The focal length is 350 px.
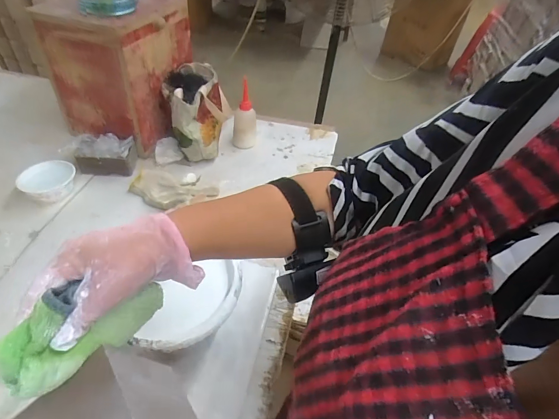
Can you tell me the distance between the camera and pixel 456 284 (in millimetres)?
180

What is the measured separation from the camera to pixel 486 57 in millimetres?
1314

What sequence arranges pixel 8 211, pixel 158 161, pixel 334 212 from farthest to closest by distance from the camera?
pixel 158 161 → pixel 8 211 → pixel 334 212

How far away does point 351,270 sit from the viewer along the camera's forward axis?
0.25 metres

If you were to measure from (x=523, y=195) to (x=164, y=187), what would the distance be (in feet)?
2.22

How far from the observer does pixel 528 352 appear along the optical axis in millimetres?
152

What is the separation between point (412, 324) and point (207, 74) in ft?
2.68

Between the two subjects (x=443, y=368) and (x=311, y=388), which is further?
(x=311, y=388)

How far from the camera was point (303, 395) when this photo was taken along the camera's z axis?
242 mm

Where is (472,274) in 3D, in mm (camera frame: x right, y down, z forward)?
(90, 31, 176)

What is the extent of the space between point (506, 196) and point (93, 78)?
32.72 inches

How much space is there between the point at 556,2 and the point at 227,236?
122.0 centimetres

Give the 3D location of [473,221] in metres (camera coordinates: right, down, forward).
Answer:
(0.099, 0.006, 0.192)

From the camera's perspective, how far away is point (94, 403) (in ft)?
0.76

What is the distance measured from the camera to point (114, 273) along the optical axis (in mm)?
247

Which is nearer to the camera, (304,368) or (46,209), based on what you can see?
(304,368)

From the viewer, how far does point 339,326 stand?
230mm

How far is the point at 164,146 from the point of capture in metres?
0.85

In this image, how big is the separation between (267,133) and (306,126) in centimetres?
11.8

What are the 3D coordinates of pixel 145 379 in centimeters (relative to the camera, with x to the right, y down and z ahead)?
(-10.7, 13.6, 27.0)

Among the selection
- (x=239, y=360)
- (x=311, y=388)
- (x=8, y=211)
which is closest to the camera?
(x=311, y=388)

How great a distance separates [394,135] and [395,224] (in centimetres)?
262.5
